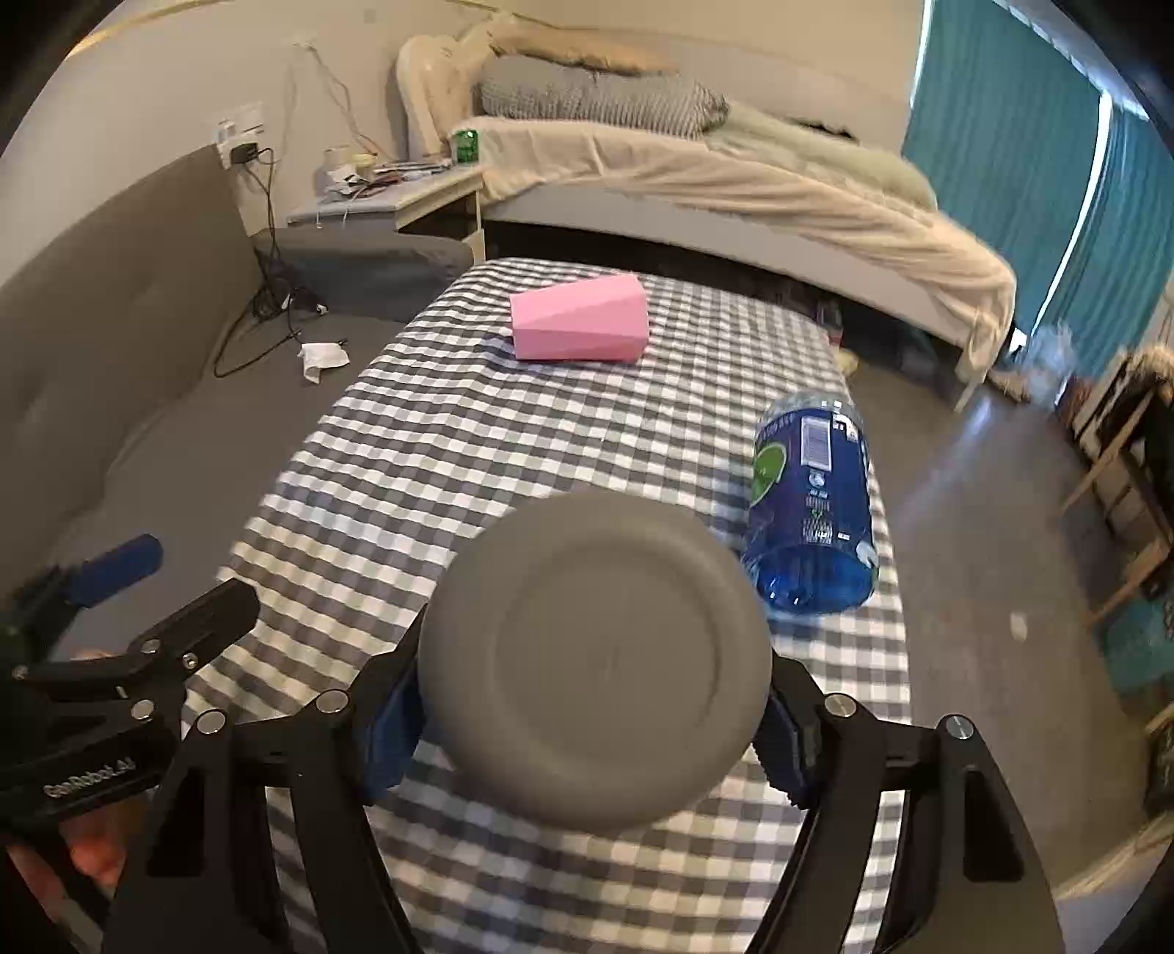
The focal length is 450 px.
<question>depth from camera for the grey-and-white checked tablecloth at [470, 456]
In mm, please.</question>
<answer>267 mm.</answer>
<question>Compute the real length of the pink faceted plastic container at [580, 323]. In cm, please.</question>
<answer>9.6 cm.</answer>
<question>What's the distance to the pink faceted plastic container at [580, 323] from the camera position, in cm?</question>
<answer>30.1 cm.</answer>
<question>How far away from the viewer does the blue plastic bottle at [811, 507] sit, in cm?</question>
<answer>17.9 cm.</answer>
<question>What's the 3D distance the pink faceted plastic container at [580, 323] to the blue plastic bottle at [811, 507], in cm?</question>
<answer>20.1 cm.</answer>
